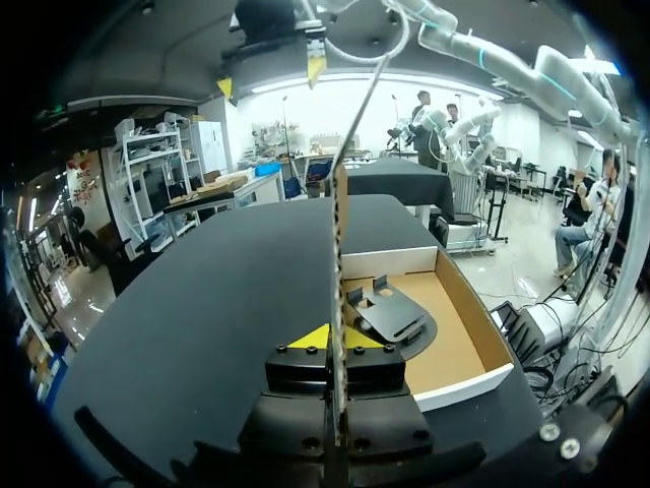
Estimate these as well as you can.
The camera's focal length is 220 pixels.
depth of the spot at (248, 338) ... 0.22 m
the spot at (465, 363) z-depth ... 0.16 m
the spot at (267, 108) camera distance ... 3.86 m
dist the spot at (285, 147) to the spot at (248, 338) ... 4.87 m
the spot at (285, 147) camera depth ... 4.33 m
the spot at (246, 128) depth value ... 4.07 m
depth to the spot at (373, 120) ... 3.89 m
distance from camera to the spot at (339, 85) ... 3.54 m
